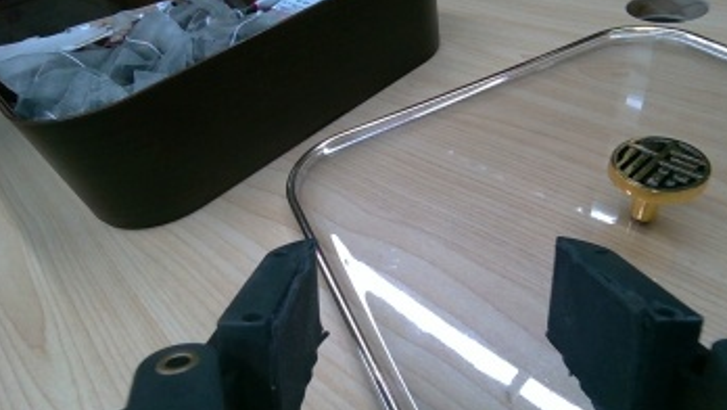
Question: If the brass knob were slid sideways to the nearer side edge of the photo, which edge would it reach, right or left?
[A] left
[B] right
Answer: B

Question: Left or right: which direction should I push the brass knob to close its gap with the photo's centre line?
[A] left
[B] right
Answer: A

